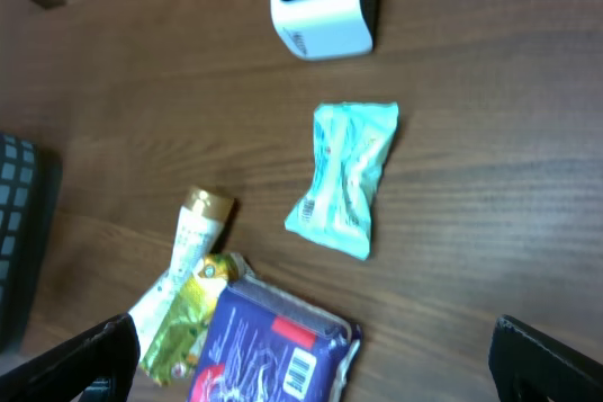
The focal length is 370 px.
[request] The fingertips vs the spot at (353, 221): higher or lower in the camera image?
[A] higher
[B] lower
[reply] B
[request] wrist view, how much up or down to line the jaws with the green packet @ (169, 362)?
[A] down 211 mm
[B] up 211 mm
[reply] A
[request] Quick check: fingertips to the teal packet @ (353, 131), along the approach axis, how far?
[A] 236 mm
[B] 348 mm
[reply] A
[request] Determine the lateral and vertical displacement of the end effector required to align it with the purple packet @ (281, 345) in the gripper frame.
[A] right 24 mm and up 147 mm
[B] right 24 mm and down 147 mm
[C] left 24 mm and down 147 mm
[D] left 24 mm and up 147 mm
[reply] C
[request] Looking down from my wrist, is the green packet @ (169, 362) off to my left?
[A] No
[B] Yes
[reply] B
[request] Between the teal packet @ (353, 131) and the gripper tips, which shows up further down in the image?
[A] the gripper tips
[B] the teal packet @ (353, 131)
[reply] A
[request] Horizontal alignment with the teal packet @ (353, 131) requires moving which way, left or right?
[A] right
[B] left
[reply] A
